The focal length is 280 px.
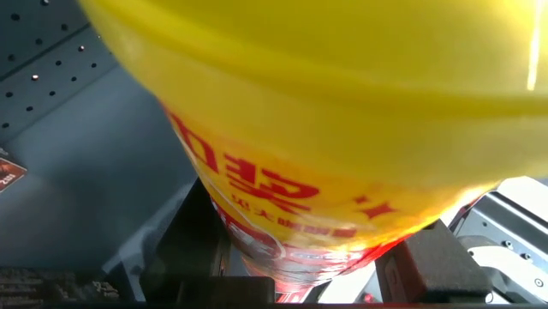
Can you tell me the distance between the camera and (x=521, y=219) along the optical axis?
1.274 feet

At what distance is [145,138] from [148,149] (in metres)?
0.014

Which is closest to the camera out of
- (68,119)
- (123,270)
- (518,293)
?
(123,270)

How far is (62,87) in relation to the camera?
11.33 inches

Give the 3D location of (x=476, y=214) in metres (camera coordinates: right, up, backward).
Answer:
(0.295, -0.084, -0.405)

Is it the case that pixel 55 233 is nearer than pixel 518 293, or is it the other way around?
pixel 55 233

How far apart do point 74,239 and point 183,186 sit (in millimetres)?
101

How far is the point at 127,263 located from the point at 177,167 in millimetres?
94

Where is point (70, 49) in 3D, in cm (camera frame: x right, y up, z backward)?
(-19.7, 10.4, -27.3)

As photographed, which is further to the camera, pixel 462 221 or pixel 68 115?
pixel 462 221

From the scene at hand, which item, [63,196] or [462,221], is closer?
[63,196]

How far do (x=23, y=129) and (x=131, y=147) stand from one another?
11.2cm

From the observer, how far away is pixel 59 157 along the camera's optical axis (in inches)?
10.73

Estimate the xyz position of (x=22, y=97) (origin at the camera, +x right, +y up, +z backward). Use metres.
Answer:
(-0.237, 0.055, -0.265)

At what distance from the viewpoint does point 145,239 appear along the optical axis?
246mm

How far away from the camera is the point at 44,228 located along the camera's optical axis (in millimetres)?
245

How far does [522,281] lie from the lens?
36.2cm

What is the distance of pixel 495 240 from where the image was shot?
1.283 feet

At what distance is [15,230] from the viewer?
243 millimetres

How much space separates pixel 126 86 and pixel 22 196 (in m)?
0.143

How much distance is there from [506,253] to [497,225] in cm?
4.1

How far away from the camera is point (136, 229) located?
24.9cm

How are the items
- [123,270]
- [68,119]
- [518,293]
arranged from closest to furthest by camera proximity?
[123,270]
[68,119]
[518,293]
